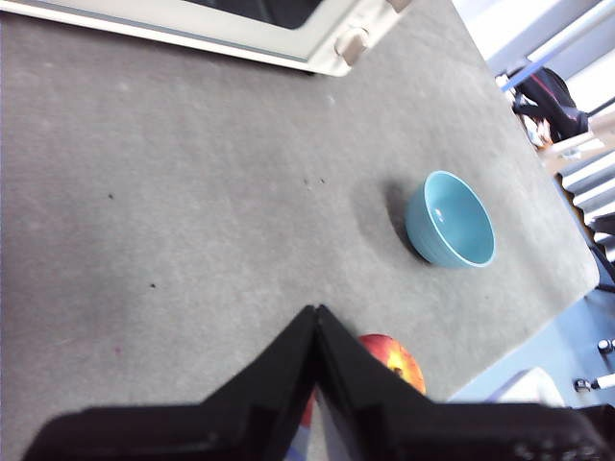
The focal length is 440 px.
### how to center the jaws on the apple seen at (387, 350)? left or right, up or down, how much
2.2 inches to the right and 5.4 inches down

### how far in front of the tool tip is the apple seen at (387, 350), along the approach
7.3 inches

